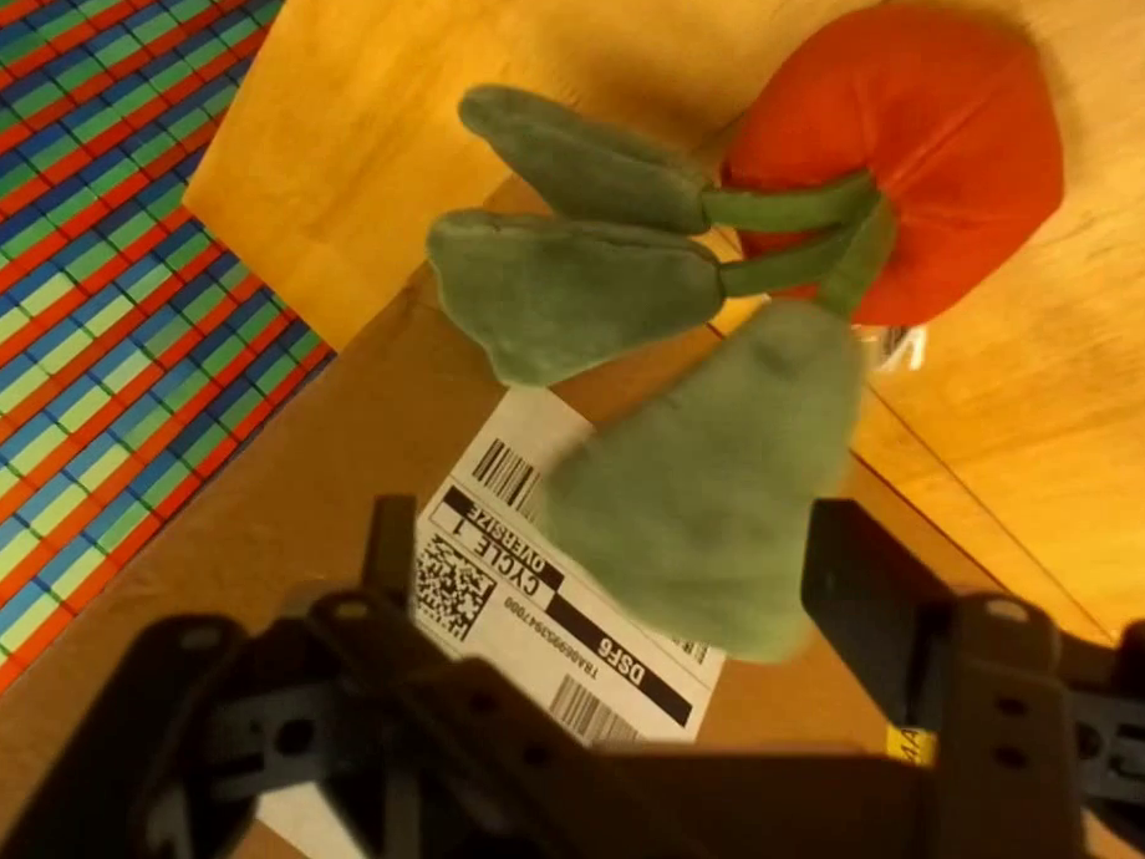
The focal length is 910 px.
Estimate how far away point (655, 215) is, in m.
0.256
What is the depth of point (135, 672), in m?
0.106
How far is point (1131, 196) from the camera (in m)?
0.250
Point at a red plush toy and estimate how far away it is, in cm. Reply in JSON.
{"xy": [929, 150], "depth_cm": 22.3}
